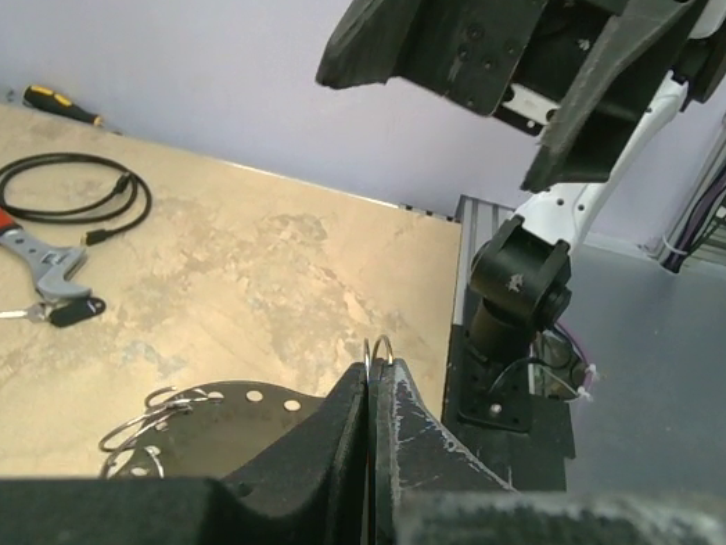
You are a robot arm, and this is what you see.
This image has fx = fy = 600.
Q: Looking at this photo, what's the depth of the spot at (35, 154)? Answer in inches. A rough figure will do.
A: 30 in.
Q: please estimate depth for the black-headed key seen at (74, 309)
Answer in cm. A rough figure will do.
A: 56 cm.
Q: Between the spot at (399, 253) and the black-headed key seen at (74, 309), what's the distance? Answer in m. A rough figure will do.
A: 0.35 m.
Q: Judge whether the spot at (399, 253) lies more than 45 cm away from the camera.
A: Yes.
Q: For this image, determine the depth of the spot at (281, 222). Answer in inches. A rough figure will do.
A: 29 in.
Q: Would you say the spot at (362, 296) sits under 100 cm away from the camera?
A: Yes.
